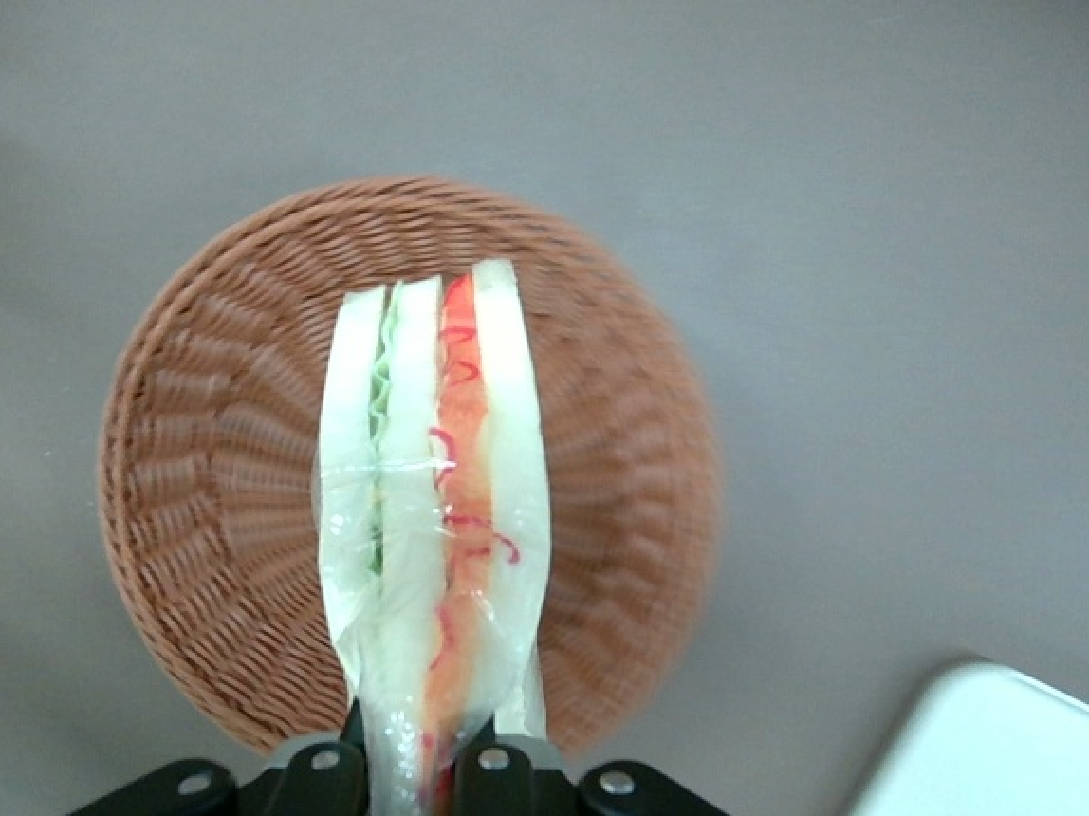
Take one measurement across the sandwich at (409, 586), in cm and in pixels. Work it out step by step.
Real size ≈ 4.3 cm
Edge pixels: (324, 590), (547, 581)
Apparent size = √((547 − 324)² + (590 − 581)²) = 223 px
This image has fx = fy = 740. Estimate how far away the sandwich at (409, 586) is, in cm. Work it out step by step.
Depth = focal length × real size / apparent size = 740 × 4.3 / 223 = 14.3 cm
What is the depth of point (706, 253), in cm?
37.0
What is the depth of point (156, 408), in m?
0.360
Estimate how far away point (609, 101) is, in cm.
36.4
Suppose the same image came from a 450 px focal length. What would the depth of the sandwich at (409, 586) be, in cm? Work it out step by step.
Depth = focal length × real size / apparent size = 450 × 4.3 / 223 = 8.7 cm
